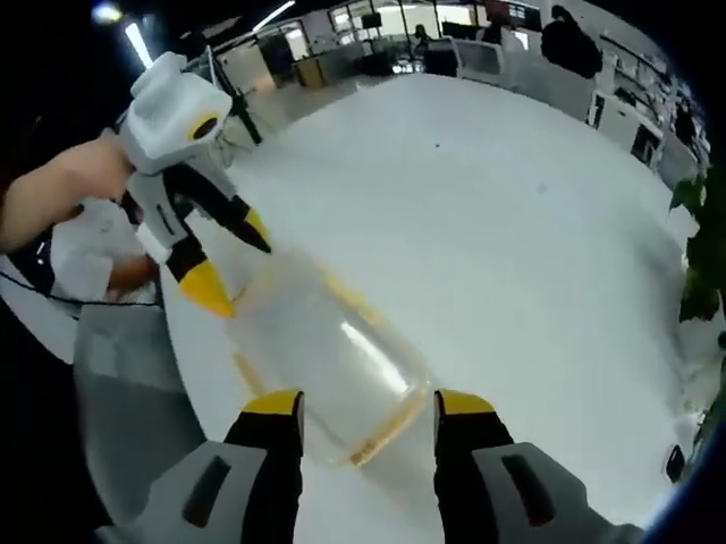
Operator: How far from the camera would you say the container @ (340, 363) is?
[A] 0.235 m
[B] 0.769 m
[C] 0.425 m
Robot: A
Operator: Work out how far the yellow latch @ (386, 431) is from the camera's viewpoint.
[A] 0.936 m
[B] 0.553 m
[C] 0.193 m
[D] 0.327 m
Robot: C
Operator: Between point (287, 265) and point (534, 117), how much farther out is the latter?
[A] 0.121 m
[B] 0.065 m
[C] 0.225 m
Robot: A
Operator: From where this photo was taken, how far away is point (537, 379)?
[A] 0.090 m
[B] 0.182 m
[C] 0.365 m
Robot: B
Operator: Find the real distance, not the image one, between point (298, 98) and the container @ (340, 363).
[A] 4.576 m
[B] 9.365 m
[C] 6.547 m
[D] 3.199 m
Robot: A
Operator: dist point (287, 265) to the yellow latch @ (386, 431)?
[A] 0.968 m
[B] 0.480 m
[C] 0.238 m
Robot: C
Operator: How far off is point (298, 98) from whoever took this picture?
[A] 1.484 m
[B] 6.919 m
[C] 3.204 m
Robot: C
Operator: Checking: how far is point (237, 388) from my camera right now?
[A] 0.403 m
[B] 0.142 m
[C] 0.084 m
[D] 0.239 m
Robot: D
